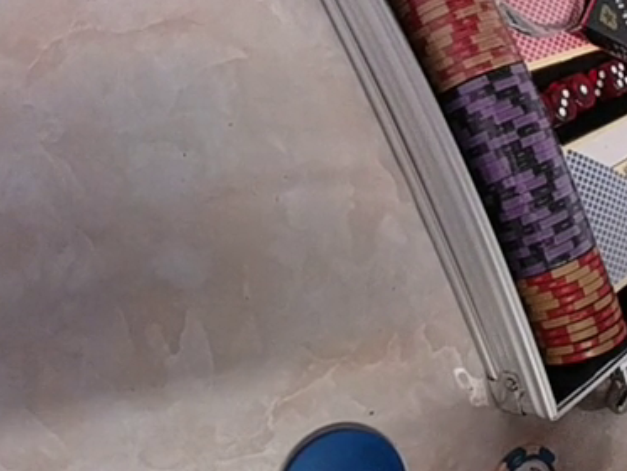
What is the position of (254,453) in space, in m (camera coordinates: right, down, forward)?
(-0.019, 0.071, 0.185)

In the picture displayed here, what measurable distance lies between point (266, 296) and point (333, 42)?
0.322 feet

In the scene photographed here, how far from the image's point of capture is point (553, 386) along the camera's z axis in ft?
0.65

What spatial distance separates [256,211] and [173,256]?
0.03 metres

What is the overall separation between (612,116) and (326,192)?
0.474 feet

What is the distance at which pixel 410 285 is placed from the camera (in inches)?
8.45

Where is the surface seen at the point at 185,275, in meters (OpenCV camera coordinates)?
(-0.040, 0.012, 0.185)

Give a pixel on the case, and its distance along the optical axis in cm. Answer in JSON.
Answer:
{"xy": [410, 177], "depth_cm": 21.6}

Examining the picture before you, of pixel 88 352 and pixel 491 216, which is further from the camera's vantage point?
pixel 491 216

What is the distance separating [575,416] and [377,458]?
0.336ft

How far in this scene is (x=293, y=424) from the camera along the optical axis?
192mm

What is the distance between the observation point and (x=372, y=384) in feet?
0.67

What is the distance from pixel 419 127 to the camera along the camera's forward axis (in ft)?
0.65

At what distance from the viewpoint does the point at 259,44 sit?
0.20 m

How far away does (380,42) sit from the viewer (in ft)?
0.64

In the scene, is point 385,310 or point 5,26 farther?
point 385,310

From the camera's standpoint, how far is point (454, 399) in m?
0.22

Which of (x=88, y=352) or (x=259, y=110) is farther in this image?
(x=259, y=110)
